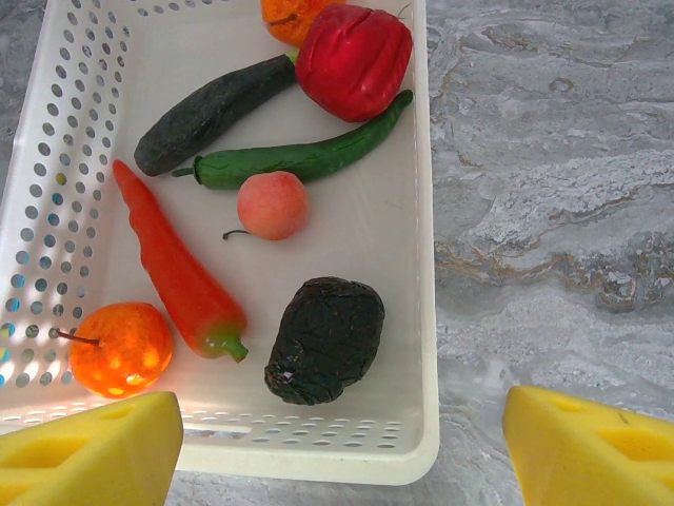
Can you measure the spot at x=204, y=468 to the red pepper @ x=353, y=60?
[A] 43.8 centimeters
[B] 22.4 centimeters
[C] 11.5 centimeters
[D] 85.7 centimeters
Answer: [B]
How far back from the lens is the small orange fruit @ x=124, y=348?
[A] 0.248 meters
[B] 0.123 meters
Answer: [A]
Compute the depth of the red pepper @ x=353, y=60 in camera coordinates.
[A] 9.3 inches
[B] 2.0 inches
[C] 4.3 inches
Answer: [A]
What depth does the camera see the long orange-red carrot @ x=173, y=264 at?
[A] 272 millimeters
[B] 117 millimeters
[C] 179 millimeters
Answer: [A]
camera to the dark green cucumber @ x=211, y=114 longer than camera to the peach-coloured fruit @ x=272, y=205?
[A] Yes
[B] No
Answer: [A]
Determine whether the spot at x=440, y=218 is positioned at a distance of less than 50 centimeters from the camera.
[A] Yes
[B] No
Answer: [A]
